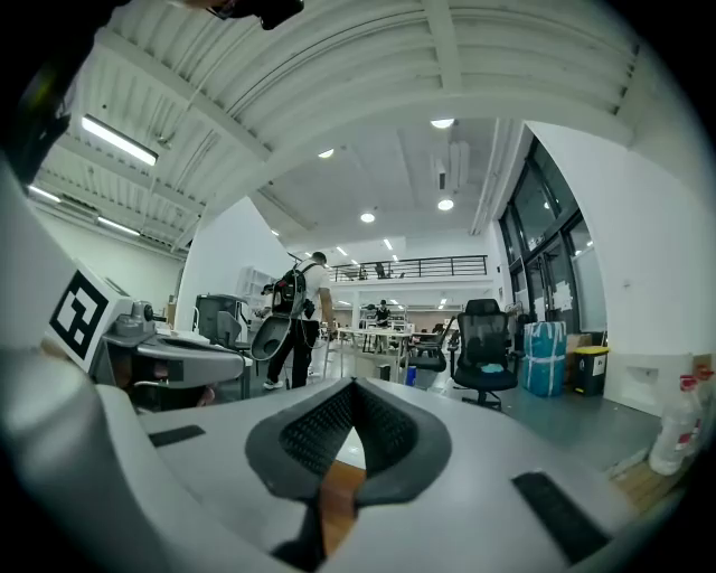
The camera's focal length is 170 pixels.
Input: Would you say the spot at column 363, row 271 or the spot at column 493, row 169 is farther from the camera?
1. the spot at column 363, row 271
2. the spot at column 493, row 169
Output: 1
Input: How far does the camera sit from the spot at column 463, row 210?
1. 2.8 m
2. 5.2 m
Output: 2
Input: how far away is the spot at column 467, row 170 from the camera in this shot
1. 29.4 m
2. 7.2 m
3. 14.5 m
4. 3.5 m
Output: 4
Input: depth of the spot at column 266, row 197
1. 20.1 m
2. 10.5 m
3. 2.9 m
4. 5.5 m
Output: 4
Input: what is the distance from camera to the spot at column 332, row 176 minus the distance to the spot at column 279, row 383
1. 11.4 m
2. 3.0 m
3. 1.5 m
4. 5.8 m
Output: 2
